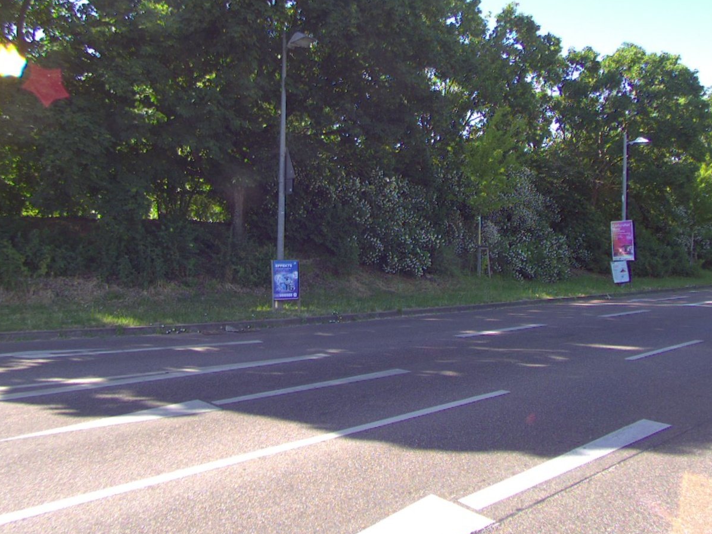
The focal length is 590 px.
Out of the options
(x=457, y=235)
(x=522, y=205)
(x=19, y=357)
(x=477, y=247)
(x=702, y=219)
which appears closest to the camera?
(x=19, y=357)

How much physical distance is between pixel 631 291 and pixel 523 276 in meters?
4.05

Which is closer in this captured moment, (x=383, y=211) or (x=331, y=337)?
(x=331, y=337)

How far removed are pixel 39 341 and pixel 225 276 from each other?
643 centimetres

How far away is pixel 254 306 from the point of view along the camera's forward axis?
13.5m

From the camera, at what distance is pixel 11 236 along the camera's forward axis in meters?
14.0

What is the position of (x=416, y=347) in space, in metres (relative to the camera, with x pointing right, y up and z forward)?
(0.94, -1.23, 9.60)

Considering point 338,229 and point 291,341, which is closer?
point 291,341

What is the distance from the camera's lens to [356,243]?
19.0 meters

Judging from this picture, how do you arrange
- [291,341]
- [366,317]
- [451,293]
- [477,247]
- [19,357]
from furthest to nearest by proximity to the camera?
[477,247], [451,293], [366,317], [291,341], [19,357]

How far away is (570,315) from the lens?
15059 millimetres

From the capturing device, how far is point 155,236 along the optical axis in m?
14.9

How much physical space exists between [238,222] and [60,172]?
5013mm

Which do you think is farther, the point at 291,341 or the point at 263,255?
the point at 263,255

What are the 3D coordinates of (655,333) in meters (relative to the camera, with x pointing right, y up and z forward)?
(5.65, -1.21, 11.97)

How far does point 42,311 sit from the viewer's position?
11367 mm

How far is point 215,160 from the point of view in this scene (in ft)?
49.2

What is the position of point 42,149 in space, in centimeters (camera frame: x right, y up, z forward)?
(-659, 236, 1175)

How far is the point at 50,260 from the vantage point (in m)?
13.0

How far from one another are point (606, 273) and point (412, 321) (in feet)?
66.9

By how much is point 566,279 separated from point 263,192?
13618 mm

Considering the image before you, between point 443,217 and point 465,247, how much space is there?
2.61 metres

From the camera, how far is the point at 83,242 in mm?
14678
